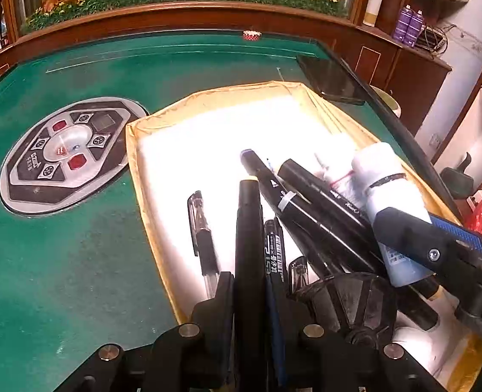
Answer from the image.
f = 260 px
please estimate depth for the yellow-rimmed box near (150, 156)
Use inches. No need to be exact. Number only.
8
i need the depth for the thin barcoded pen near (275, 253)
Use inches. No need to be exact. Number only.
6
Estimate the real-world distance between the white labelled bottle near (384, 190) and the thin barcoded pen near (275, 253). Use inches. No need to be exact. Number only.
3
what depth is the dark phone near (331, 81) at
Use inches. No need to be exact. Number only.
14
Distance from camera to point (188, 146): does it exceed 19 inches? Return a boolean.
false
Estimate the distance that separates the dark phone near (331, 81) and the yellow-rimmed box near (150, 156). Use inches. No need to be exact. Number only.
12
